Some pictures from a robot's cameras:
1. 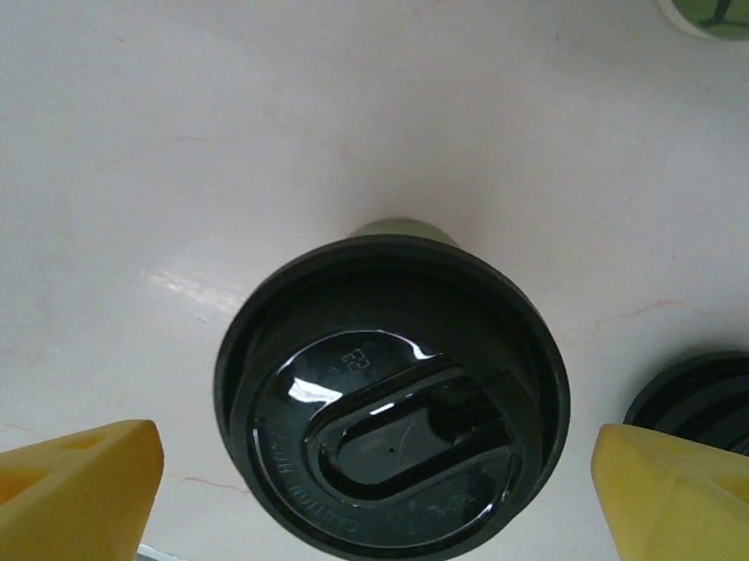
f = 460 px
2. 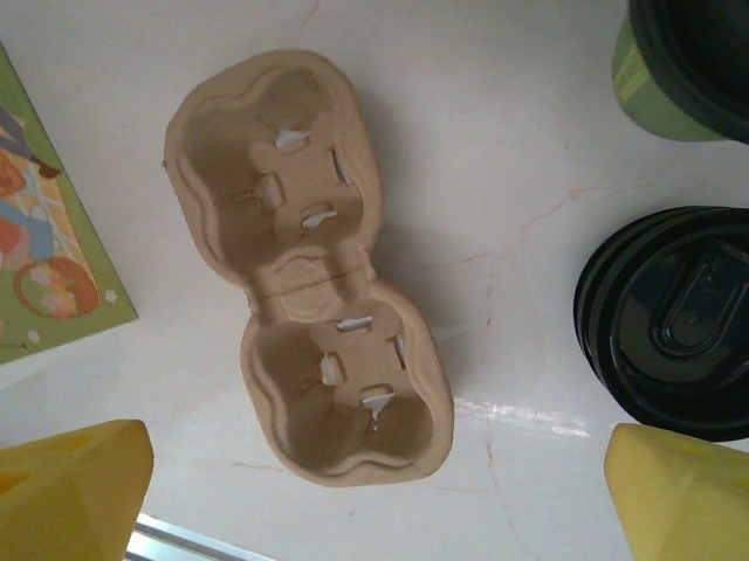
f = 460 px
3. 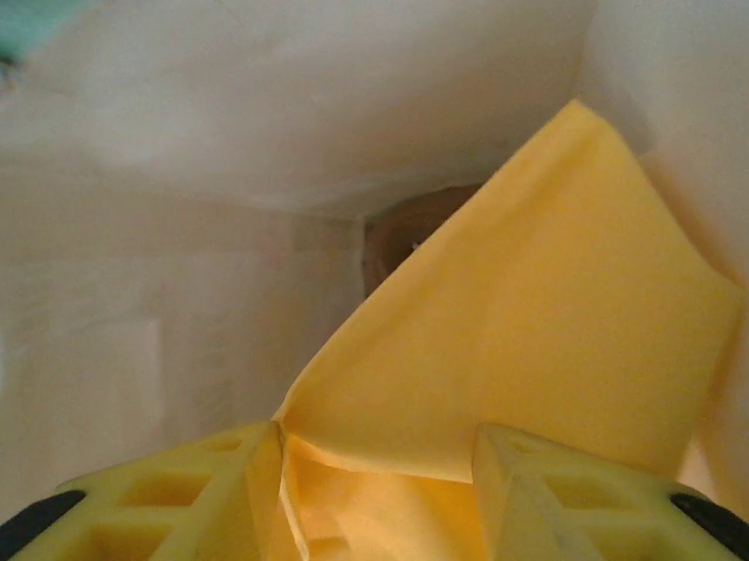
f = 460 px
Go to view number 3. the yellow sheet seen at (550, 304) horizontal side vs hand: Right.
